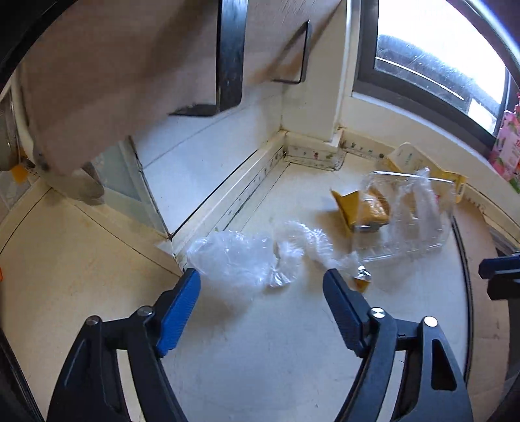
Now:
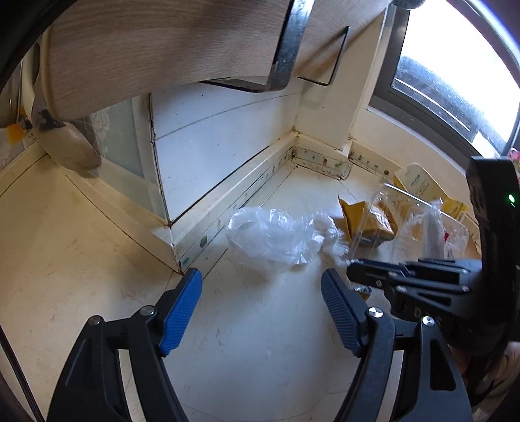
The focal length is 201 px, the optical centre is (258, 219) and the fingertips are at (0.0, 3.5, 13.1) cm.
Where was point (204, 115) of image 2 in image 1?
[183, 138]
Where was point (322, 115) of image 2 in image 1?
[306, 111]
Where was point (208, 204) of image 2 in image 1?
[203, 215]
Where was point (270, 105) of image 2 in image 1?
[248, 112]
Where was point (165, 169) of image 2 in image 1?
[156, 192]
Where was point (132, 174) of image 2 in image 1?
[130, 198]
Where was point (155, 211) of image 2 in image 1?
[156, 227]
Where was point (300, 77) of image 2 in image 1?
[273, 80]
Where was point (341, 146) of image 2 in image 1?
[330, 138]
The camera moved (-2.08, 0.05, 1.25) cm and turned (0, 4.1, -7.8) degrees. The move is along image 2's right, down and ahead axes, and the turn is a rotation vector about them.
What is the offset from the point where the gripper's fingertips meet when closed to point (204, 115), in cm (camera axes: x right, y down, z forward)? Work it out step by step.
Match in image 1: (183, 138)
Lens distortion: large, but it mostly cancels out here
Corrected for the turn = (183, 138) rotated by (0, -4.1, 7.8) degrees = (178, 125)
Disparity in x = 178 - 204 = -26 px
Pixels from centre = 178 - 258 = -80 px
Depth = (focal length · move right - pixels from centre · move ahead) / disparity = (201 · (-2.08) - (-80) · 1.25) / (-26) = (-418.08 - (-100)) / (-26) = -318.08 / (-26) = 12.2 cm
Right of the camera ≈ -3.7 cm
Down from the camera ≈ -7.2 cm
From the fingertips = (right, down, depth) - fingertips = (-3.7, -7.2, 12.2) - (0.0, 3.5, 13.1) = (-3.7, -10.7, -0.9) cm
Would the fingertips close on that exact spot? no
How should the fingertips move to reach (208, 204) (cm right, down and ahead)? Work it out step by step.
Match in image 1: (203, 215)
Lens distortion: small
Corrected for the turn = (203, 215) rotated by (0, -4.1, 7.8) degrees = (188, 206)
Disparity in x = 188 - 208 = -20 px
Pixels from centre = 188 - 258 = -70 px
Depth = (focal length · move right - pixels from centre · move ahead) / disparity = (201 · (-2.08) - (-70) · 1.25) / (-20) = (-418.08 - (-87.5)) / (-20) = -330.58 / (-20) = 16.5 cm
Right of the camera = (x - centre x) · depth / focal length = (208 - 258) · 16.5 / 201 = -4.1 cm
Down from the camera = (y - centre y) · depth / focal length = (204 - 219) · 16.5 / 201 = -1.2 cm
From the fingertips = (right, down, depth) - fingertips = (-4.1, -1.2, 16.5) - (0.0, 3.5, 13.1) = (-4.1, -4.7, 3.4) cm
Would the fingertips close on that exact spot? no
